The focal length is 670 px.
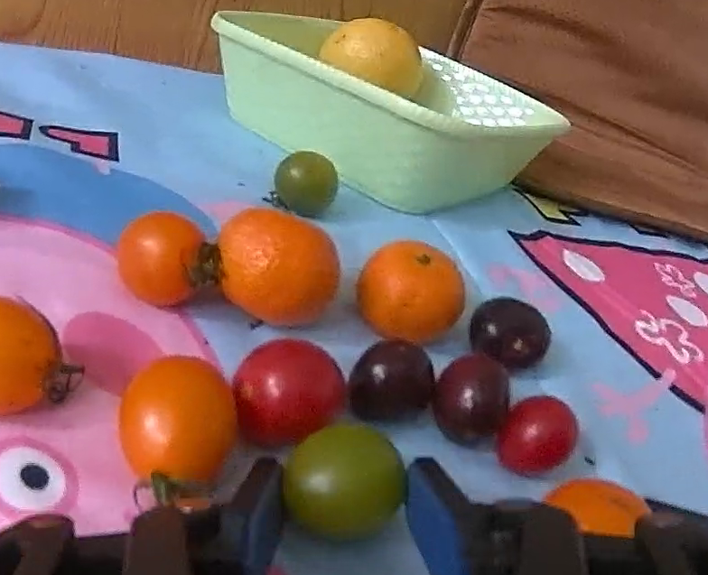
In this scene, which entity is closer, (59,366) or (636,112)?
(59,366)

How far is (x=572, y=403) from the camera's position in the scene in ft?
0.786

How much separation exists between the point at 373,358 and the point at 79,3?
35.0 centimetres

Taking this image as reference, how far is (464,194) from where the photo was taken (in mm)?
341

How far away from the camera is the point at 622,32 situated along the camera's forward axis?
0.513 m

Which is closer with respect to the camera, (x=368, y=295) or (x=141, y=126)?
(x=368, y=295)

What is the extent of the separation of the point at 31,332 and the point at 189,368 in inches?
1.61

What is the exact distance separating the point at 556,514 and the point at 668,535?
0.059 ft

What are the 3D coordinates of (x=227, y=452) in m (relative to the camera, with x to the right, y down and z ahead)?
(-0.030, 0.039, 0.154)

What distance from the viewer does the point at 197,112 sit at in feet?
1.143

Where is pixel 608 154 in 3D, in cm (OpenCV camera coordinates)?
(21.6, -11.5, 53.9)

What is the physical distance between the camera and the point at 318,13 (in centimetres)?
46.8

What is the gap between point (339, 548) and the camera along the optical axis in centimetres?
15.8

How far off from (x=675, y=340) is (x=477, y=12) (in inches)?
12.01

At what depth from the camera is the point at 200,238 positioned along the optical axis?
20.3 cm

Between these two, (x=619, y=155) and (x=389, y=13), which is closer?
(x=389, y=13)

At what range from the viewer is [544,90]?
0.530 meters

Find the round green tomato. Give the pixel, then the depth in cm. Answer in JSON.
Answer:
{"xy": [344, 480], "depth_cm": 14.0}
